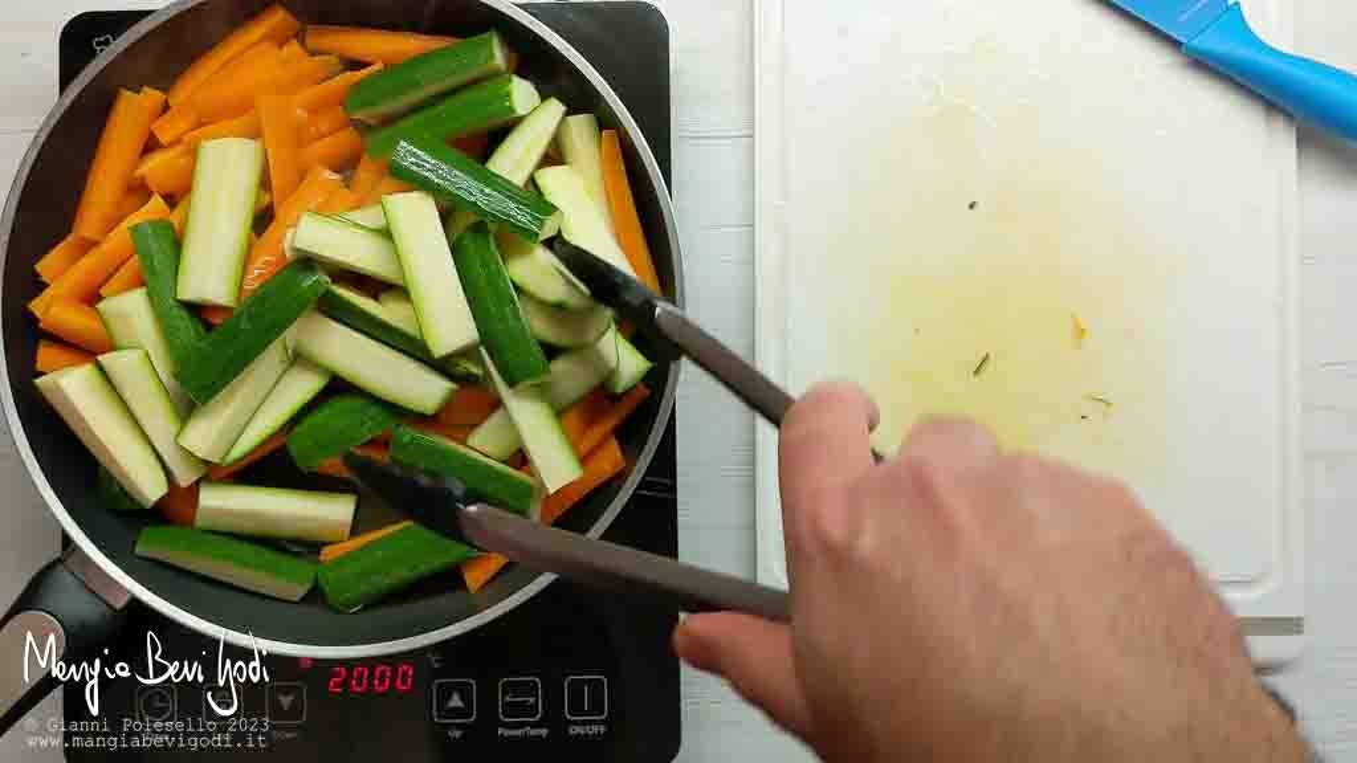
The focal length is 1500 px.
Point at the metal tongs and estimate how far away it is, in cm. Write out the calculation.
Position in the image: (559, 543)
Opposite edges: (347, 466), (787, 616)
Span in the image = √((787 - 347)² + (616 - 466)²) = 465 px
Real span ≈ 16.2 cm
Distance from the camera = focal length · real span / span in the image = 1500 · 16.2 / 465 = 52.3 cm
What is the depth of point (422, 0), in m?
0.67
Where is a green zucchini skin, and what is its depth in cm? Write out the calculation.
Position in the image: (228, 560)
Opposite edges: (137, 537), (314, 583)
Span in the image = √((314 - 137)² + (583 - 537)²) = 183 px
Real span ≈ 8.1 cm
Distance from the camera = focal length · real span / span in the image = 1500 · 8.1 / 183 = 66.4 cm
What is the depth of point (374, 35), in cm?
69.3
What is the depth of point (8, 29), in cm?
73.3
